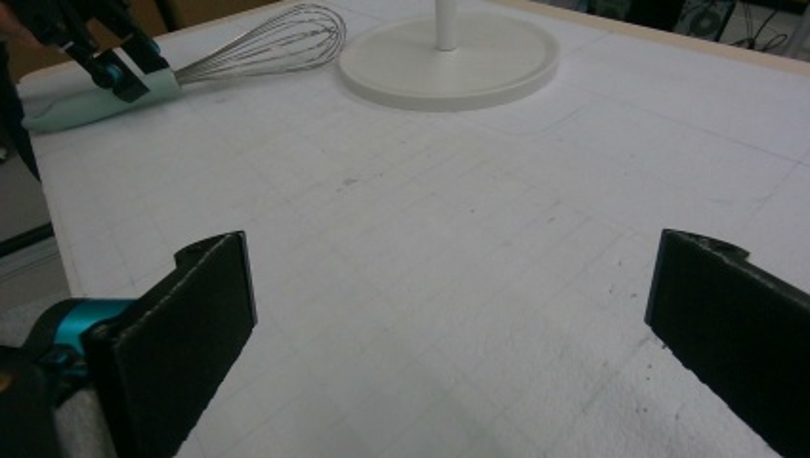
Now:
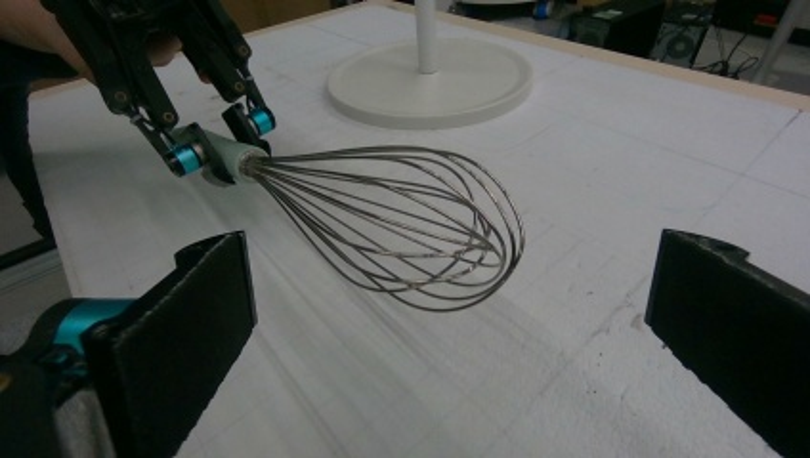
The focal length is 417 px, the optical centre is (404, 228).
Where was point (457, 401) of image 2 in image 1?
[489, 418]
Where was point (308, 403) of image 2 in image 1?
[324, 417]
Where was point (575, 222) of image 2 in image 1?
[614, 214]
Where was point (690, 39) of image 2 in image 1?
[717, 15]
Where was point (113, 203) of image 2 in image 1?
[114, 190]
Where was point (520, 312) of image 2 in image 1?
[556, 316]
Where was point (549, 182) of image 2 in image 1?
[582, 169]
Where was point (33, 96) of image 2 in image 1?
[28, 77]
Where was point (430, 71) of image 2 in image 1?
[449, 48]
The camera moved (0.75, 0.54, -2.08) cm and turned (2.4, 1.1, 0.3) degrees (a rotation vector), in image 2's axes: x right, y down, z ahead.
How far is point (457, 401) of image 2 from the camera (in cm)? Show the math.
Match in image 1: (489, 418)
Lens distortion: small
Corrected for the turn = (489, 418) rotated by (-2.4, -1.1, -0.3) degrees = (483, 438)
Disparity in y = 438 - 401 = 37 px
Pixels from centre = 438 - 228 = 210 px
Depth = (focal length · move down - pixels from centre · move ahead) / disparity = (417 · 0.54 - 210 · (-2.08)) / 37 = (225.18 - (-436.8)) / 37 = 661.98 / 37 = 17.9 cm
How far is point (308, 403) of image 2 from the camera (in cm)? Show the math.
Match in image 1: (324, 417)
Lens distortion: small
Corrected for the turn = (324, 417) rotated by (-2.4, -1.1, -0.3) degrees = (315, 440)
Disparity in y = 440 - 403 = 37 px
Pixels from centre = 440 - 228 = 212 px
Depth = (focal length · move down - pixels from centre · move ahead) / disparity = (417 · 0.54 - 212 · (-2.08)) / 37 = (225.18 - (-440.96)) / 37 = 666.14 / 37 = 18.0 cm
